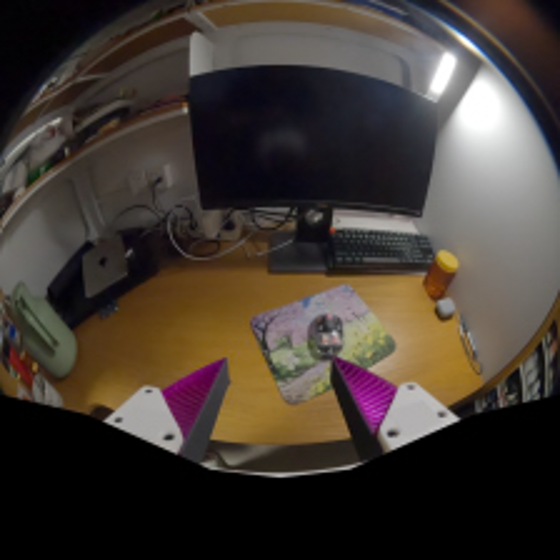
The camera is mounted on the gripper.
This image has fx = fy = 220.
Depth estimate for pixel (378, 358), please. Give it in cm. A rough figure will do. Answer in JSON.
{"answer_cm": 40}
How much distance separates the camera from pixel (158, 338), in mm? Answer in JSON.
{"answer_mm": 431}
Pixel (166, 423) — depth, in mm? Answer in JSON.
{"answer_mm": 70}
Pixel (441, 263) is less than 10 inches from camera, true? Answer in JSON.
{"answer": false}
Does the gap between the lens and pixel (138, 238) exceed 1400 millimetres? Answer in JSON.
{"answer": false}
